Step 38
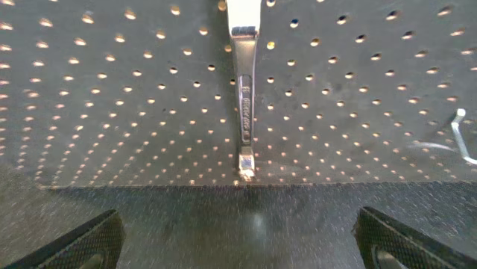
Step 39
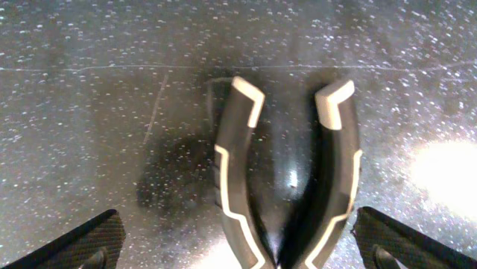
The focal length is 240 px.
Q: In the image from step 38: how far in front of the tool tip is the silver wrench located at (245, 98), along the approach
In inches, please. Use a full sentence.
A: Depth-wise, along the approach, the silver wrench located at (245, 98) lies in front of the fingers by 3.6 inches.
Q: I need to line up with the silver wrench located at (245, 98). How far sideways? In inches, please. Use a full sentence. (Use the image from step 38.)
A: The TCP must translate sideways to align with the silver wrench located at (245, 98), by 0.1 inches right.
